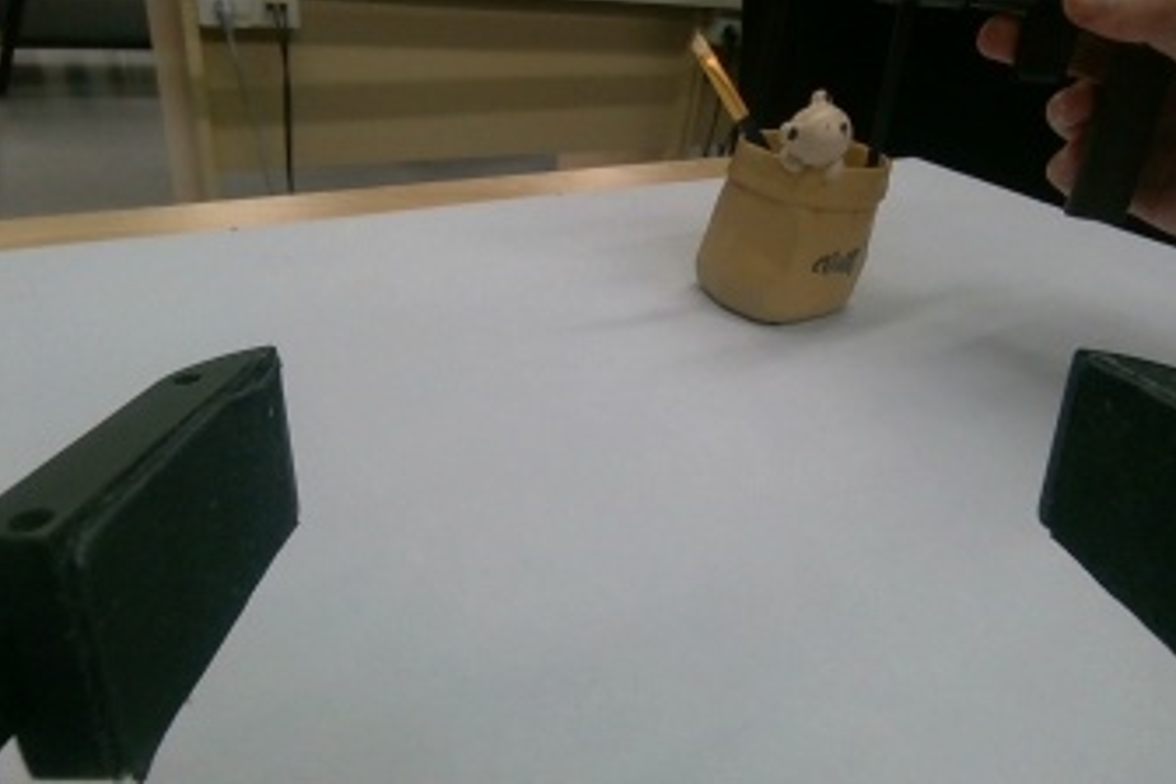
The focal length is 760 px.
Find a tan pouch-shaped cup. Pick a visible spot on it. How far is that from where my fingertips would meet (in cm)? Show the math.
Where the fingertips would meet: pixel (655, 377), depth ≈ 11.2 cm
Tan pouch-shaped cup: pixel (782, 257), depth ≈ 35.1 cm
Forward = object depth − fingertip depth = 35.1 − 11.2 = 23.9 cm
Right of the fingertips ≈ 8.0 cm
Down from the fingertips ≈ -5.2 cm
Distance = √(forward² + right² + down²) = √(23.9² + 8.0² + (-5.2)²) = 25.7 cm
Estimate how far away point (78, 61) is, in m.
3.399
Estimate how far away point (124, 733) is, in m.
0.064
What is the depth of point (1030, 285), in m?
0.455
